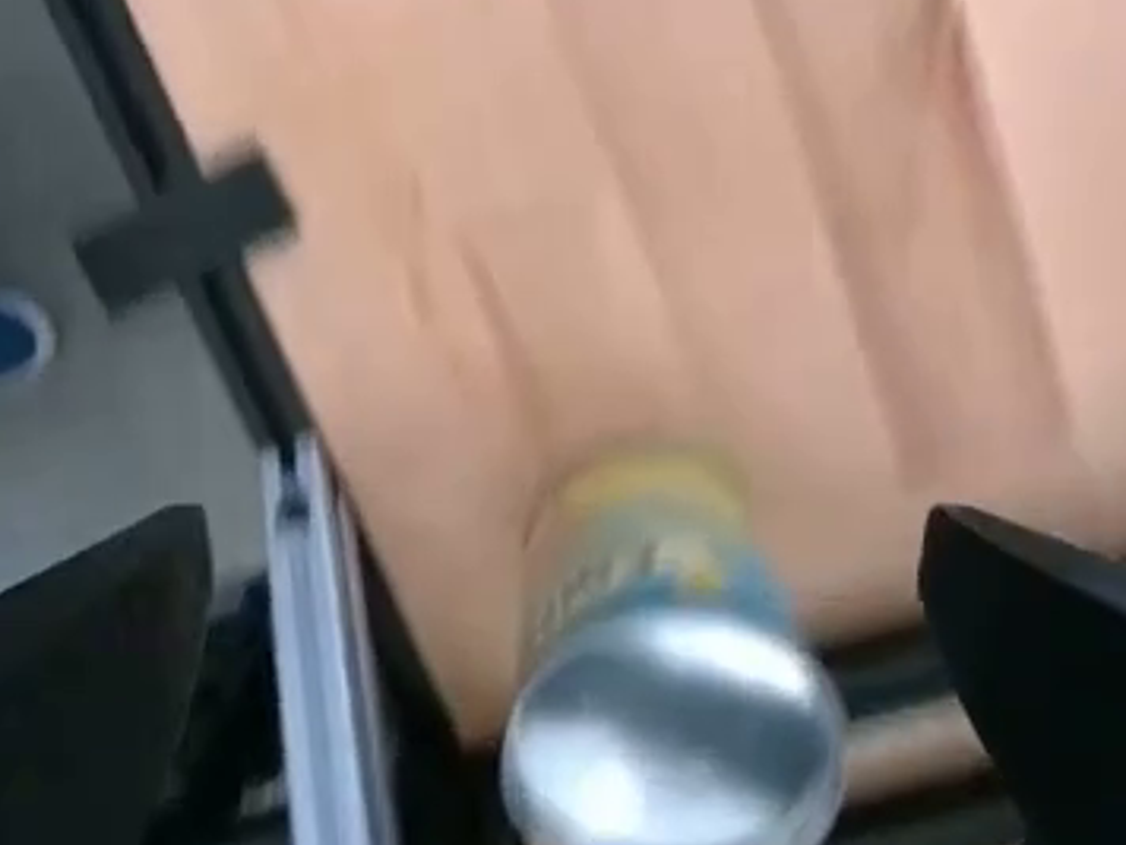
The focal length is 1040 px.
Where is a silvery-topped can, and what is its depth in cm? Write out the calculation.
Location: (668, 694)
Endpoints: (519, 681), (838, 693)
Size in pixels = √((838 - 519)² + (693 - 681)²) = 319 px
True size ≈ 6.2 cm
Distance from the camera = focal length × true size / size in pixels = 1040 × 6.2 / 319 = 20.2 cm
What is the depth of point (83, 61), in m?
0.27
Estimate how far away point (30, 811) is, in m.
0.07
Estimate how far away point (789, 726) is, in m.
0.20
